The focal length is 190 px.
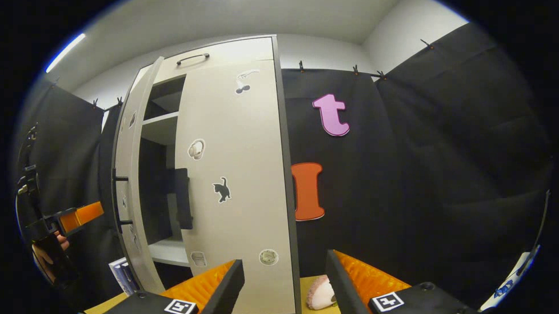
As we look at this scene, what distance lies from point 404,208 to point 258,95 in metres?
1.023

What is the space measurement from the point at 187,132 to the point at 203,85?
15.8cm

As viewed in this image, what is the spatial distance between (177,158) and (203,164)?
0.074m

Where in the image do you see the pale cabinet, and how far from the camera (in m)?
(224, 52), 0.494 m

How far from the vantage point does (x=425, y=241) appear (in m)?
0.655

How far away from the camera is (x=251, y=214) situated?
0.368m

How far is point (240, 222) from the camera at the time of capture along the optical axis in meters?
0.363

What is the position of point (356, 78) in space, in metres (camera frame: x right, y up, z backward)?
(0.498, 0.605, -1.034)

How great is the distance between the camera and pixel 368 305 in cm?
5.4

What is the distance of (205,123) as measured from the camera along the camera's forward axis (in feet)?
1.354

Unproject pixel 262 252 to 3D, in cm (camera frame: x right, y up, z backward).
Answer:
(-3.9, -23.7, -34.9)

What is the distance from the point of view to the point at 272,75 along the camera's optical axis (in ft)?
1.473

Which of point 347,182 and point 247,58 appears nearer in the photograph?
point 247,58

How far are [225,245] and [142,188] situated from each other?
0.444 metres

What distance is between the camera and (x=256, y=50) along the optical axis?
488mm

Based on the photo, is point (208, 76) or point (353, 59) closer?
point (208, 76)

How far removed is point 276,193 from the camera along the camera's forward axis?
1.246 feet

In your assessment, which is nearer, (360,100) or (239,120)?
(239,120)
